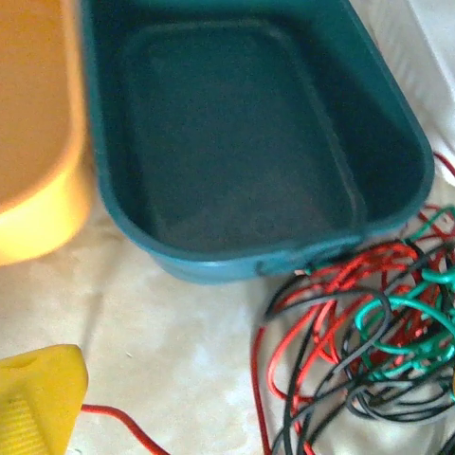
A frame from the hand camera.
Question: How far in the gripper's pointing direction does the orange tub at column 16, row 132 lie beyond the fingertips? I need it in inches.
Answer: 6.7 in

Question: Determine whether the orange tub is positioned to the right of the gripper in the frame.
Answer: no

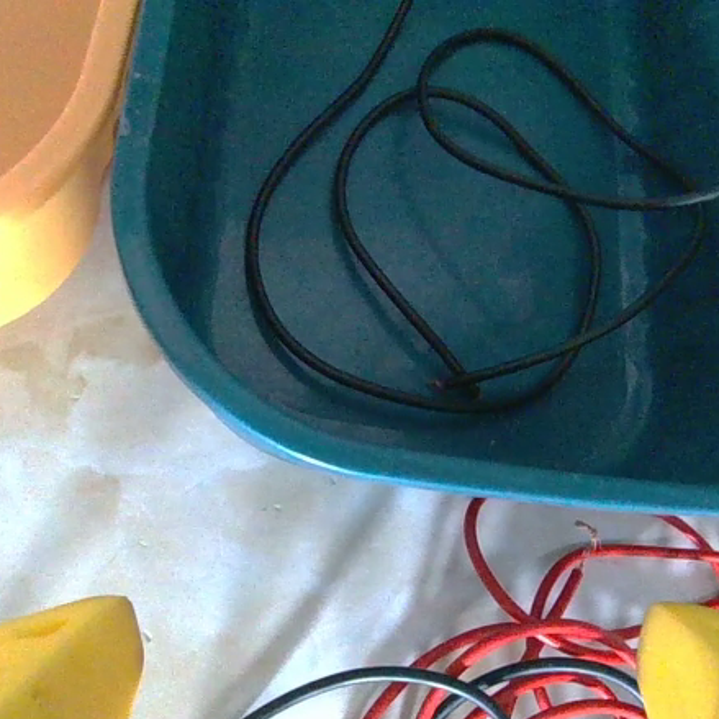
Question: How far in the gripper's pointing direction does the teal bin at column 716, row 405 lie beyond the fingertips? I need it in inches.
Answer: 3.6 in

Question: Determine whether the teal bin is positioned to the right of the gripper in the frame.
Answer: yes

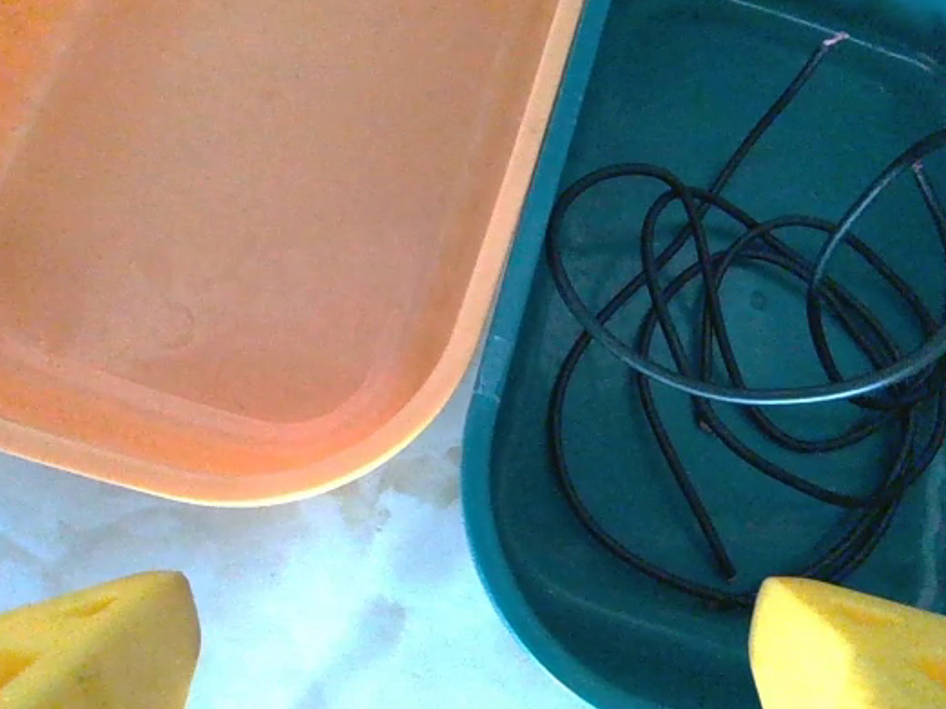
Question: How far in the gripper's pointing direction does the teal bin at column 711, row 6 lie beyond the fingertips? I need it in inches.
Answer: 8.1 in

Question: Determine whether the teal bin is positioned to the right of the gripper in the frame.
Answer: yes

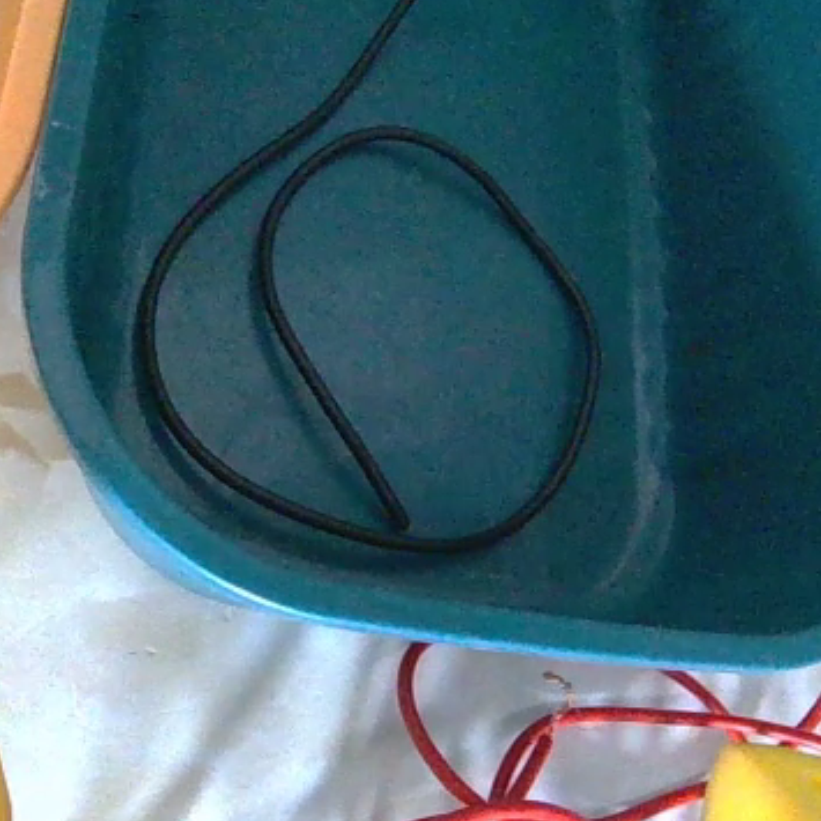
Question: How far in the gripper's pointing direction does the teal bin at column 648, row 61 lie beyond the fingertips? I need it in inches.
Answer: 8.6 in

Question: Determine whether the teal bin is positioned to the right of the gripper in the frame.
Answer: yes

